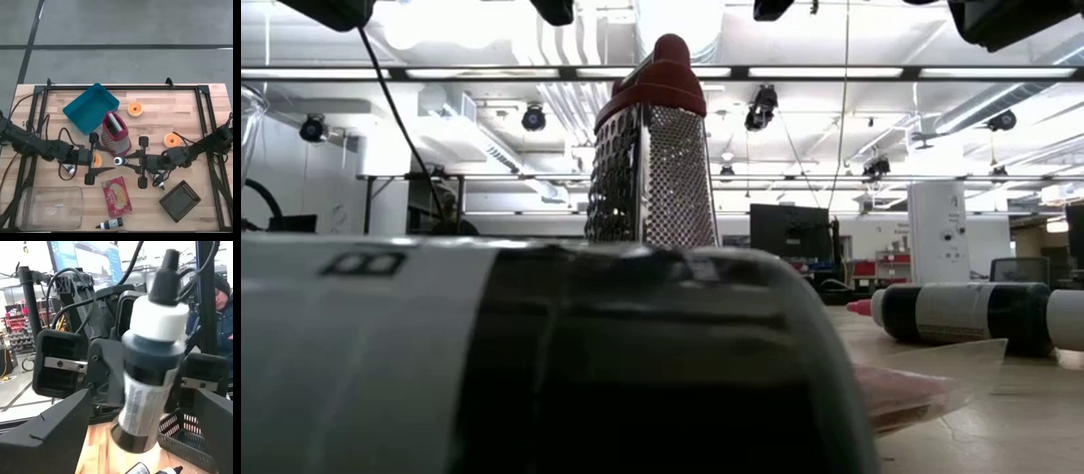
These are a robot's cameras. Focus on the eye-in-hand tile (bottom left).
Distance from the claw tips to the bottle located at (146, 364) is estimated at 2 centimetres.
